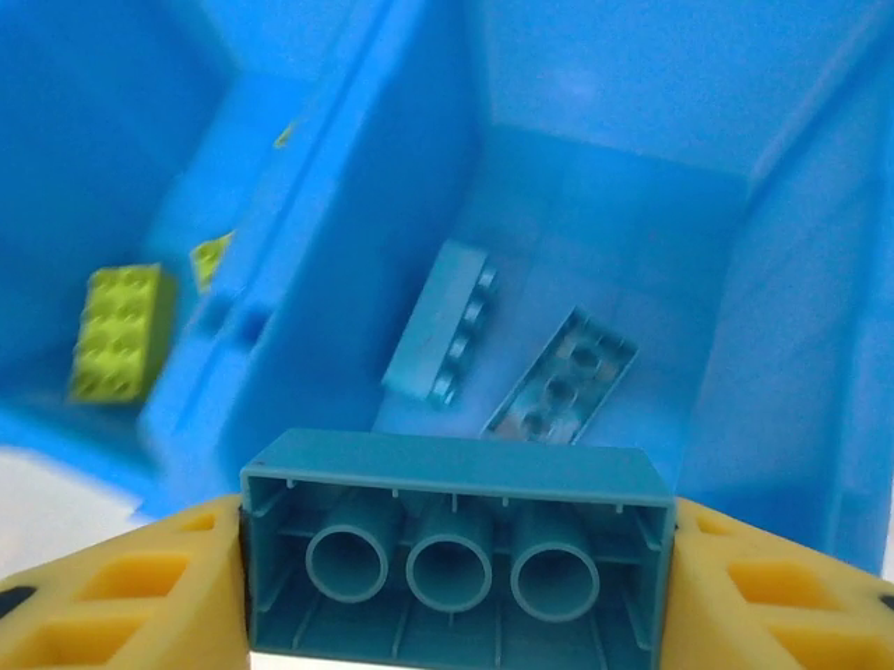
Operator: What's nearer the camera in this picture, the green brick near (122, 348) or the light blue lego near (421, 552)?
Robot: The light blue lego
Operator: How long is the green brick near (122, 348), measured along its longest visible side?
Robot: 0.064 metres
